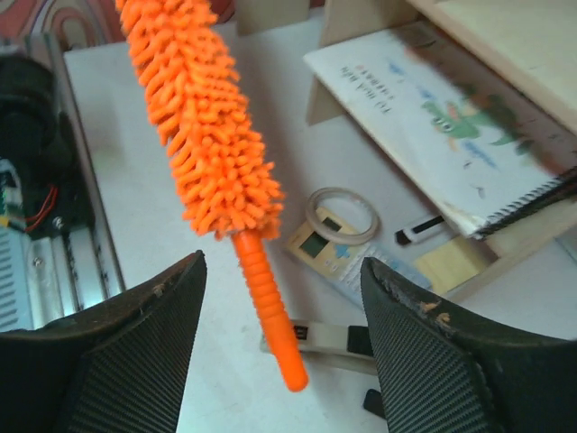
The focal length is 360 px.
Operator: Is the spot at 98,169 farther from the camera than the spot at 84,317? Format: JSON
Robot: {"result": true}
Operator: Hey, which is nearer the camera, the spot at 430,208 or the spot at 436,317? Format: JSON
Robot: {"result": "spot at 436,317"}
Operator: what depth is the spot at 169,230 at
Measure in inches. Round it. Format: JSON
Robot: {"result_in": 17}
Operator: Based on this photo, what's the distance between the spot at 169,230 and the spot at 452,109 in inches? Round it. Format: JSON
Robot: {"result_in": 14}
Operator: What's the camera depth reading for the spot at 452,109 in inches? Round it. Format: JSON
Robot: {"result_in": 15}
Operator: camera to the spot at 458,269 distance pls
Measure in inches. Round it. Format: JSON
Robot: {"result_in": 17}
